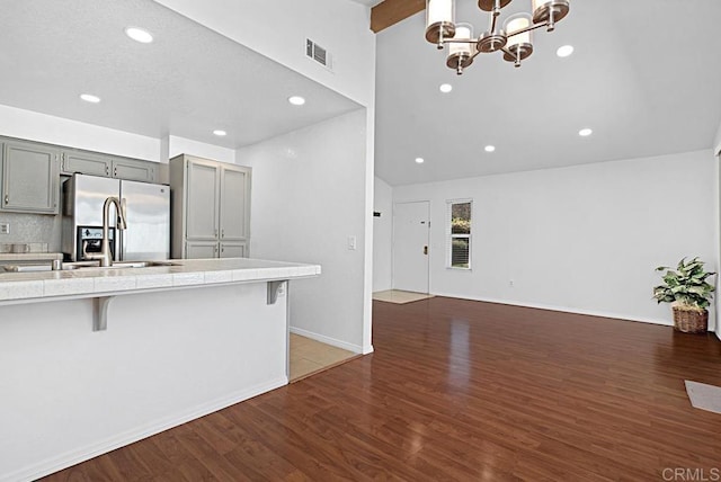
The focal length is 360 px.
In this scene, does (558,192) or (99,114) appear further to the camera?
(558,192)

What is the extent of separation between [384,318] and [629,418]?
3.28m

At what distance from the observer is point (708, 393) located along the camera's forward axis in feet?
8.96

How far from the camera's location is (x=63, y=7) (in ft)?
6.81

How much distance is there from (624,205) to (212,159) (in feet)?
19.8

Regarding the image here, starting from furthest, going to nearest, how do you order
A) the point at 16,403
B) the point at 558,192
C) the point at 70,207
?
the point at 558,192 → the point at 70,207 → the point at 16,403

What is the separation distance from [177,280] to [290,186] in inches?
105

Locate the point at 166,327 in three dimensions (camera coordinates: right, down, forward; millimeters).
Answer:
(-1169, 518, 2172)

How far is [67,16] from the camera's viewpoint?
7.07 feet

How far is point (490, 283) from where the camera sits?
672 cm

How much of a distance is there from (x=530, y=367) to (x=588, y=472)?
5.07 feet

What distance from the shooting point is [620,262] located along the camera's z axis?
5.40 m

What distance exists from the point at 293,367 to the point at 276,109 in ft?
8.17

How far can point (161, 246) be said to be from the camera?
422 cm

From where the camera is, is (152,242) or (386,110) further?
(386,110)

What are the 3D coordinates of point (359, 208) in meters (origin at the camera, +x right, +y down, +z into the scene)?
(-0.01, -0.32, 3.63)

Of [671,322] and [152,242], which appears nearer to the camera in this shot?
[152,242]

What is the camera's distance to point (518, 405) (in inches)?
99.1

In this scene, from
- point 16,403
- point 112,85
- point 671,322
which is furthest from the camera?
point 671,322

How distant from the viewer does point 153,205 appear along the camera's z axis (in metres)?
4.20

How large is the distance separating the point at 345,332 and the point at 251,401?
1.39 metres

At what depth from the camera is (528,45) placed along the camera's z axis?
249 centimetres

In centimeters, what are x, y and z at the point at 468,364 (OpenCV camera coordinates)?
(100, 114, 335)
